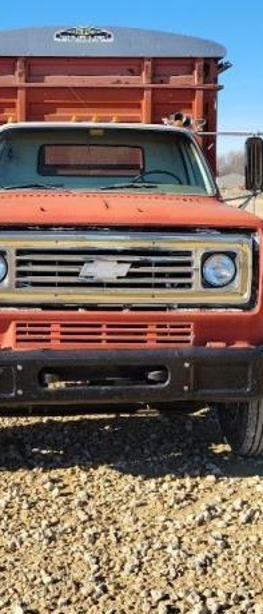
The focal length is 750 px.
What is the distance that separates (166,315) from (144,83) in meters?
3.69

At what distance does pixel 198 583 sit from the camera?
10.1 ft

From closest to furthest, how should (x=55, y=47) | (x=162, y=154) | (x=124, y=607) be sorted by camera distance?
1. (x=124, y=607)
2. (x=162, y=154)
3. (x=55, y=47)

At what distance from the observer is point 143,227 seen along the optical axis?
361 centimetres

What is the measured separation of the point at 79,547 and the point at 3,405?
2.49ft

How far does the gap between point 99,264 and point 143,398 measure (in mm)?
690

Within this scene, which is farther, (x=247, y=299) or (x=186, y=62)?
(x=186, y=62)

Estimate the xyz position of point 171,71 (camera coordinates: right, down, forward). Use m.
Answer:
(0.37, -2.17, 6.80)

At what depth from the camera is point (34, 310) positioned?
3.59 metres

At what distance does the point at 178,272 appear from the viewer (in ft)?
12.0

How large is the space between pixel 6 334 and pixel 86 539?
40.2 inches

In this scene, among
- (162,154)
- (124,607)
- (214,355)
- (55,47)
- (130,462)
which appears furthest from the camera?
(55,47)

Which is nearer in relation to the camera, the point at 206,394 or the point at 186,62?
the point at 206,394

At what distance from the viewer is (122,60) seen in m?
6.72

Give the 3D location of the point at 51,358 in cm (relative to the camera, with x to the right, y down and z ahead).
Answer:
(-38, 24, 354)

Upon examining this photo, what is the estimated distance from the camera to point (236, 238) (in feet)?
12.0

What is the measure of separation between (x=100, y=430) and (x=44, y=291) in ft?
5.03

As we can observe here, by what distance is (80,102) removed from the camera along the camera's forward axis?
6.71m

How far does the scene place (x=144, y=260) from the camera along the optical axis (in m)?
3.62

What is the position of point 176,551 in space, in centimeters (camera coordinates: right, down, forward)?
(20, 107, 333)

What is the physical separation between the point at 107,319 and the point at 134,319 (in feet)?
0.43

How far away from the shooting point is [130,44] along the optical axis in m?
6.66

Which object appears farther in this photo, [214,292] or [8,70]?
[8,70]
